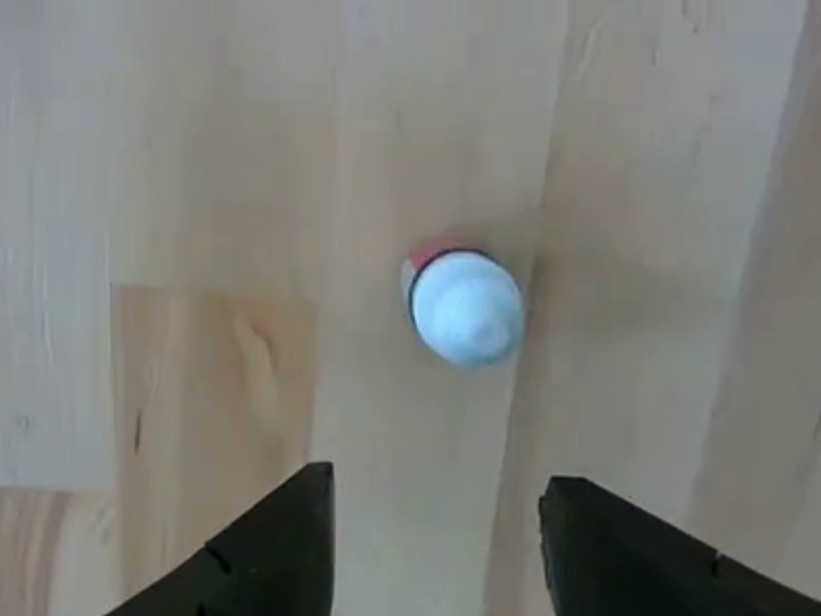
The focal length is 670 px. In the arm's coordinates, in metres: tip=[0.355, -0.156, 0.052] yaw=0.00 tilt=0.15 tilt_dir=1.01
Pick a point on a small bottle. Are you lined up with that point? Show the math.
Small bottle: at (459, 289)
Spot straight below the gripper: (416, 425)
Gap right in the image ≈ 0.001 m
Gap up in the image ≈ 0.034 m
Image right, in the arm's axes = (cos(yaw), sin(yaw)) = (cos(0.00), sin(0.00)) = (1.000, 0.000)
Image up, in the arm's axes = (-sin(yaw), cos(yaw)) = (0.000, 1.000)
Move = gap right × image right + gap up × image up = 0.001 × (1.000, 0.000) + 0.034 × (0.000, 1.000) = (0.001, 0.034) m
Goal = tip + move = (0.355, -0.156) + (0.001, 0.034) = (0.356, -0.122) m
Distance to move = √(0.001² + 0.034²) = 0.034 m
Lined up (within 0.02 m)? 0.034 ≥ 0.02, so no
